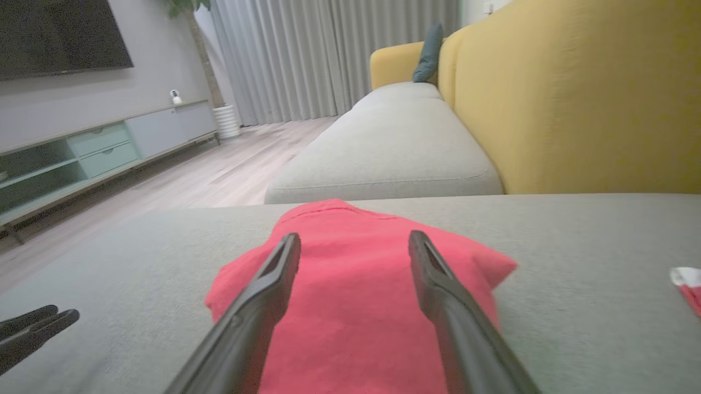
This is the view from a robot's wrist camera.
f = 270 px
In this photo, of the surface at (647,312) and the surface at (643,215), the more distant one is the surface at (643,215).
Looking through the camera, the surface at (114,241) is about 0.429 meters away.
From where the picture was taken, the surface at (533,311) is about 0.196 meters away.
The distance from the camera to the surface at (233,283) comes out to 0.192 meters.
The vector from the surface at (114,241) to the surface at (233,283) has a length of 0.382 meters.
The depth at the surface at (100,104) is 2.033 meters.
The estimated depth of the surface at (329,116) from the camera is 3.686 meters.
Taking depth into account, the surface at (647,312) and the surface at (533,311) are 0.078 meters apart.
